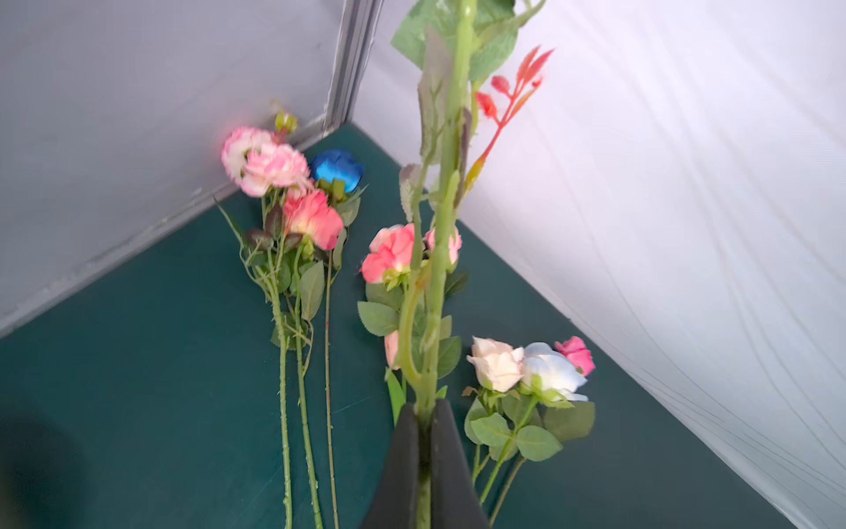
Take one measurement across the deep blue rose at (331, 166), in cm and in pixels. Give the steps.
Physical span ≈ 6.2 cm
Edge pixels: (314, 159), (361, 178)
Span in pixels = sqrt((361 - 314)^2 + (178 - 159)^2) = 51 px
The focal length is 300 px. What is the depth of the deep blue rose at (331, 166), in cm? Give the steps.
Depth = focal length * physical span / span in pixels = 300 * 6.2 / 51 = 36.5 cm
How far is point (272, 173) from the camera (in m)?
0.322
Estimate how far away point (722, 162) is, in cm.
29.6
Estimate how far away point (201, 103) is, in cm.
29.9
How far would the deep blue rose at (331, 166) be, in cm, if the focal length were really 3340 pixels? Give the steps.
Depth = focal length * physical span / span in pixels = 3340 * 6.2 / 51 = 406.0 cm
